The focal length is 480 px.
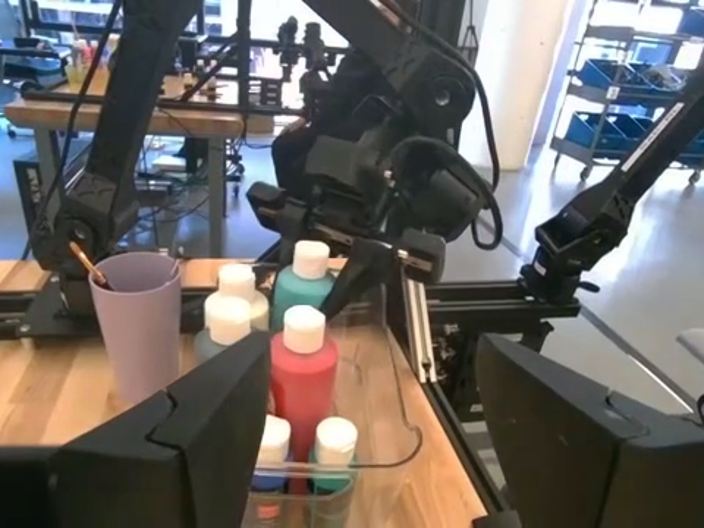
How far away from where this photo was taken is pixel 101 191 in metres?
0.458

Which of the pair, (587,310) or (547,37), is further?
(547,37)

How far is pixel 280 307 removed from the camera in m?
0.384

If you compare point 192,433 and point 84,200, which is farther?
point 84,200

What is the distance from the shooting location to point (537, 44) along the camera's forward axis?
159.79 inches

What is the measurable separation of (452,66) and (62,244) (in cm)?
40.8

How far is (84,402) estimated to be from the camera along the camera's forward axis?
439 millimetres

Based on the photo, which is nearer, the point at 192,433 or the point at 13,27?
the point at 192,433

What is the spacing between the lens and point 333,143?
37.0cm

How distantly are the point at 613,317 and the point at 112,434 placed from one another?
2.790 metres

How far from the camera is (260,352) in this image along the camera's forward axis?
0.303 feet

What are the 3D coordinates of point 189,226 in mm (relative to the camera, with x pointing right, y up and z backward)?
(-909, 209, -2619)

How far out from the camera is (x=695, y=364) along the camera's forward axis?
2177 millimetres

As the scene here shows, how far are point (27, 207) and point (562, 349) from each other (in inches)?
102.99

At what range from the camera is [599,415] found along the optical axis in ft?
0.224

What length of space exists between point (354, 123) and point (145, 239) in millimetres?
2257

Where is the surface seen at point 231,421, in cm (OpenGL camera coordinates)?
(-1.9, -2.5, -7.4)

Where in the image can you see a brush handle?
(87, 264)
